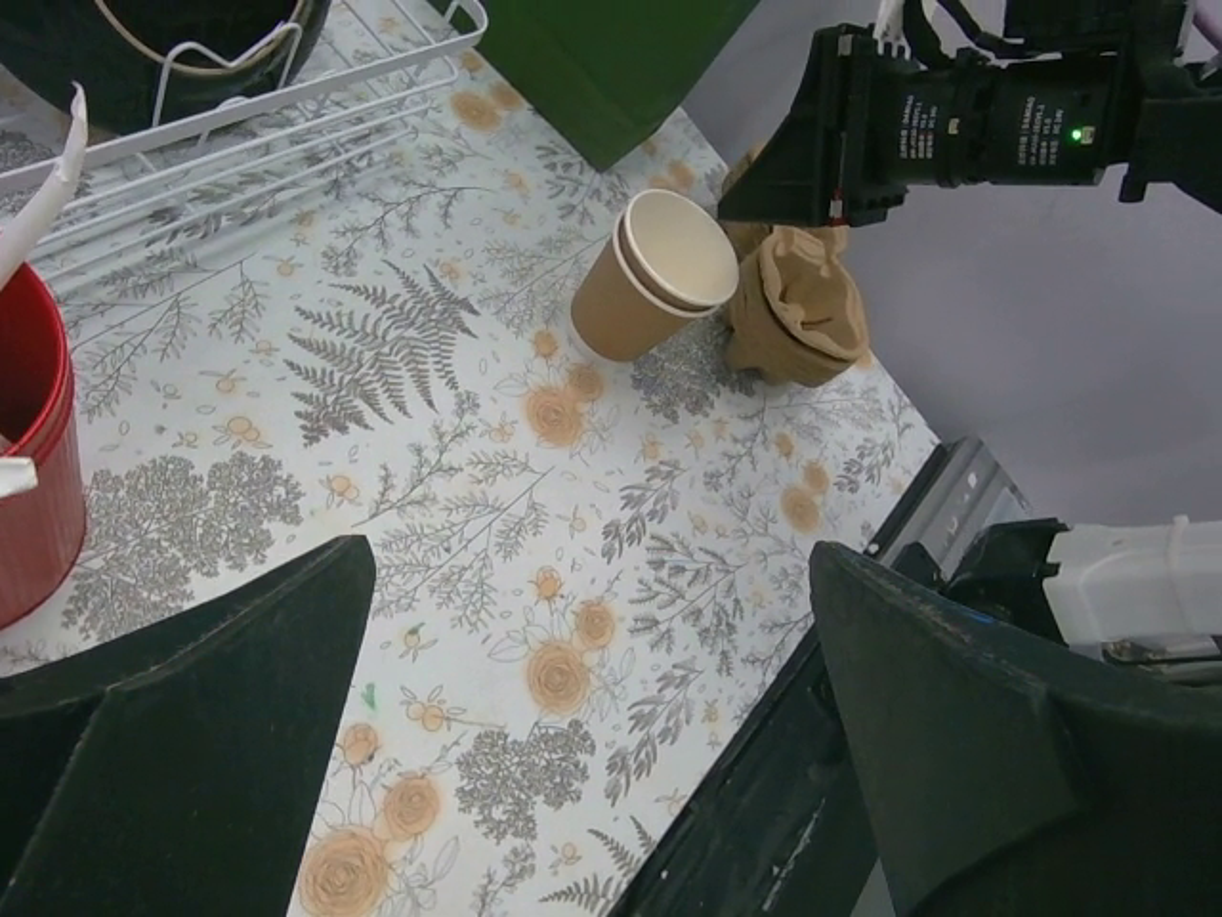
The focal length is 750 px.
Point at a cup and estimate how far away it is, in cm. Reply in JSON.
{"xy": [663, 272], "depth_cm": 48.3}
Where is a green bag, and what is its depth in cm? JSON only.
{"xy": [604, 67], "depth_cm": 57.3}
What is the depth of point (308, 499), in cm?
39.9
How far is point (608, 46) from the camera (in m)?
0.560
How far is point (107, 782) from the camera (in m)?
0.071
